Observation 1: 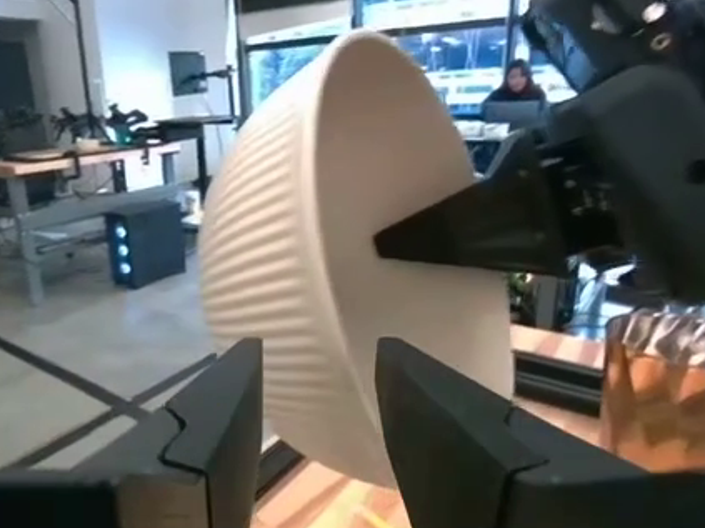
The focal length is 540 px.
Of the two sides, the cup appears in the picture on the right.
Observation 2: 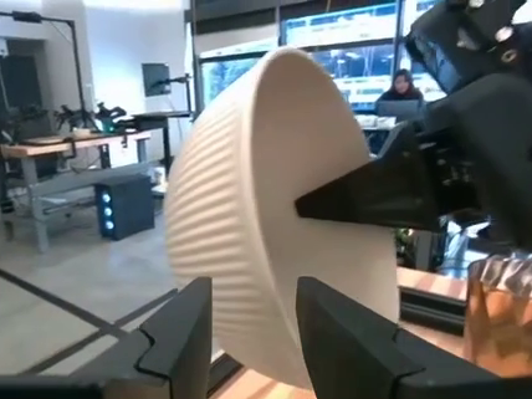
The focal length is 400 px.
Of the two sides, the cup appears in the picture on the right.
